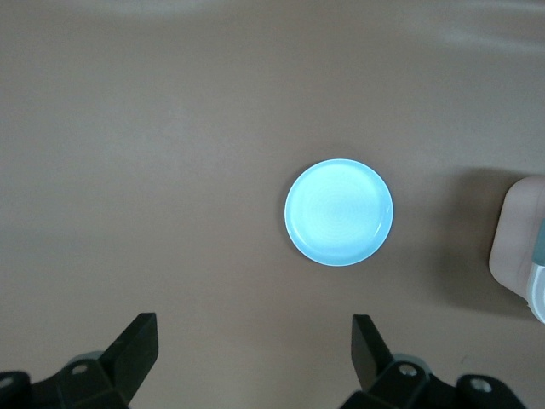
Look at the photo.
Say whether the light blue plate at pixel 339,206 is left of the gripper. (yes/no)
No.
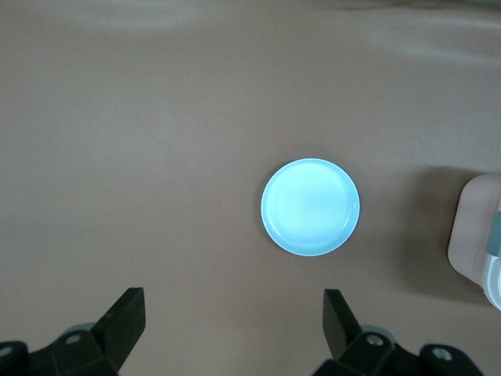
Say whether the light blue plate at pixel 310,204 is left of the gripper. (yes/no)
No.
